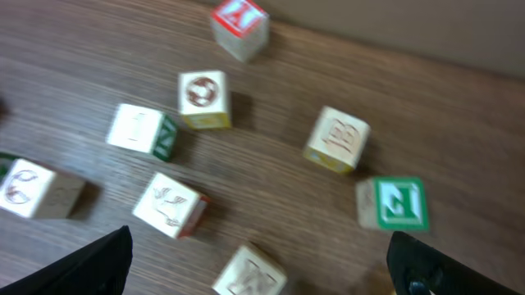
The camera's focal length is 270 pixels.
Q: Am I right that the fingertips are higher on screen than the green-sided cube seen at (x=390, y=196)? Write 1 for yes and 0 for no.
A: 0.
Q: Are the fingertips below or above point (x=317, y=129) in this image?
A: Below.
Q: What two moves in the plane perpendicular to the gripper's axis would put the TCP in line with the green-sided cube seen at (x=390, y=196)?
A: Right 7.7 cm; down 2.1 cm.
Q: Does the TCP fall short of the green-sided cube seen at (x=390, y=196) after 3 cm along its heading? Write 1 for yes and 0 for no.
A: 1
